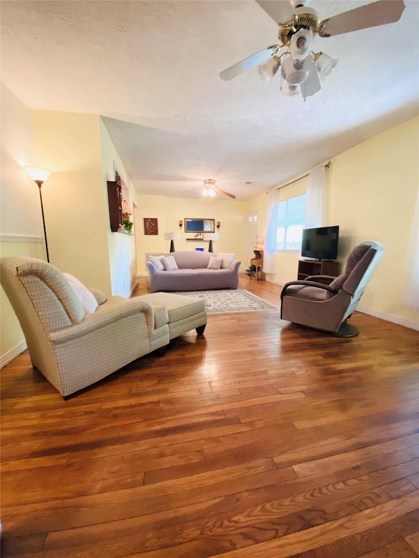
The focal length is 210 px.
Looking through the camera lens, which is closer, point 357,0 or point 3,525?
point 3,525

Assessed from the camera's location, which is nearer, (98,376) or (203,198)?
(98,376)

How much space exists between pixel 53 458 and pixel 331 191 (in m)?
4.78

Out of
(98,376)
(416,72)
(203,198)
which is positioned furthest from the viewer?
(203,198)

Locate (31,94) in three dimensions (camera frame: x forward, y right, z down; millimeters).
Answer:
(2127, -1783, -1852)

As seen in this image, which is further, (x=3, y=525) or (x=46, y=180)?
(x=46, y=180)

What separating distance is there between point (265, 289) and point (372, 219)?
2.40 meters

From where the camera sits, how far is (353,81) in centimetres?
197

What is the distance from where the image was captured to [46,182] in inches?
98.0

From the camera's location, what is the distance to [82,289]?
5.86 ft

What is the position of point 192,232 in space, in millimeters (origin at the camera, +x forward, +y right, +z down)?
(7113, -560, -1559)

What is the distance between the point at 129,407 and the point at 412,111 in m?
4.15

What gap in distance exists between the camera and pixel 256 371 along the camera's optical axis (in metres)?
1.78

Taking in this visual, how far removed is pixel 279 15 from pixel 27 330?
2625mm

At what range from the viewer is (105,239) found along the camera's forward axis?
8.87 ft

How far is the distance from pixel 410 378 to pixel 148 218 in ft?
21.8

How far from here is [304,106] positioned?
7.63 ft

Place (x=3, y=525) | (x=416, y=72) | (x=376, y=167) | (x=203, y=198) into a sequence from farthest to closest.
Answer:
(x=203, y=198)
(x=376, y=167)
(x=416, y=72)
(x=3, y=525)

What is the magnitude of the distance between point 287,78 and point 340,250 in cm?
294

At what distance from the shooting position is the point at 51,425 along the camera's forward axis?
125cm

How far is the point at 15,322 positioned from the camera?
205cm

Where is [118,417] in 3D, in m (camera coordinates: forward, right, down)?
(1.32, -0.57, 0.86)

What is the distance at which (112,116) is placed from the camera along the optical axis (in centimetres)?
250
